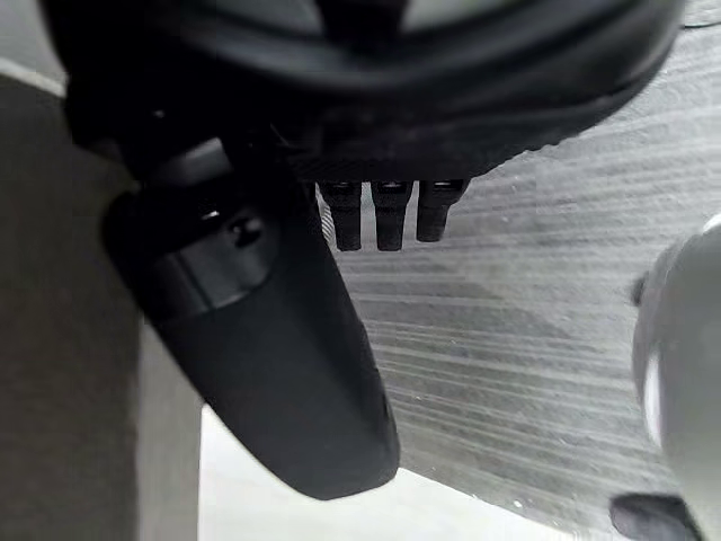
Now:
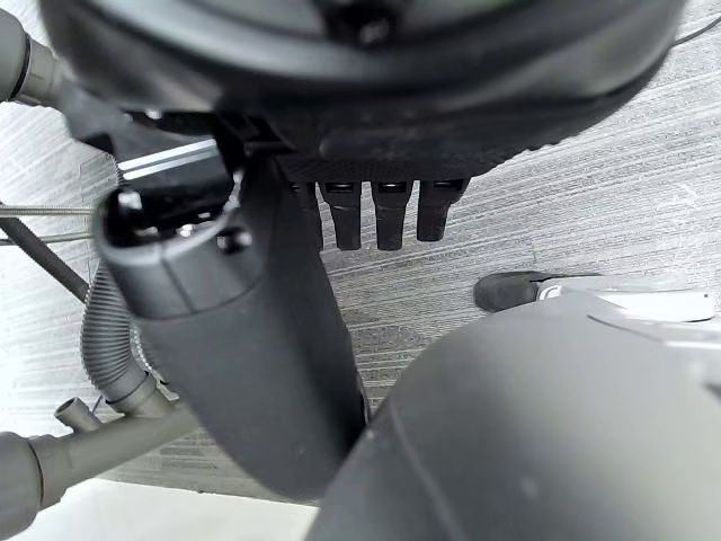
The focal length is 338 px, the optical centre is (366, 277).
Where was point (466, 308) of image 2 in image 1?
[621, 305]
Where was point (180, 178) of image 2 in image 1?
moved
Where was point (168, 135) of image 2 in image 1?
moved
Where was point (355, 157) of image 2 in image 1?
on the gripper
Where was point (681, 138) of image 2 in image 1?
out of view
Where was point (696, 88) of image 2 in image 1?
out of view
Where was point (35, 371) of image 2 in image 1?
hidden
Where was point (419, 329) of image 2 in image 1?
[552, 317]
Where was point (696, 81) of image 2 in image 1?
out of view
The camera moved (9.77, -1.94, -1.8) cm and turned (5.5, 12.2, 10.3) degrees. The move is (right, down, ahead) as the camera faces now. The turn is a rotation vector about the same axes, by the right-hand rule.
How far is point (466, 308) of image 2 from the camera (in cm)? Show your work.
In image 1: (621, 305)
Lens distortion: small
Corrected for the turn = (621, 305) rotated by (-5.5, -12.2, -10.3) degrees = (527, 298)
Shift in x = 527 - 466 = 61 px
Pixels from centre = 527 - 366 = 161 px
Depth = (focal length * move right - pixels from centre * move ahead) / shift = (338 * 9.77 - 161 * (-1.8)) / 61 = (3302.26 - (-289.8)) / 61 = 3592.06 / 61 = 58.9 cm
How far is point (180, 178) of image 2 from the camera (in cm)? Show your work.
In image 1: it moved, so can't triangulate
Depth by eye ≈ 5.1 cm
